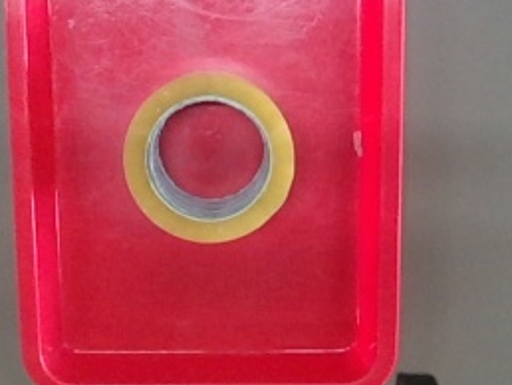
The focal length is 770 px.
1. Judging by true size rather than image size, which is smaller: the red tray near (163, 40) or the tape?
tape
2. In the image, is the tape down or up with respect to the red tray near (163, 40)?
down
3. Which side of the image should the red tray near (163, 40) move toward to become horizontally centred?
right
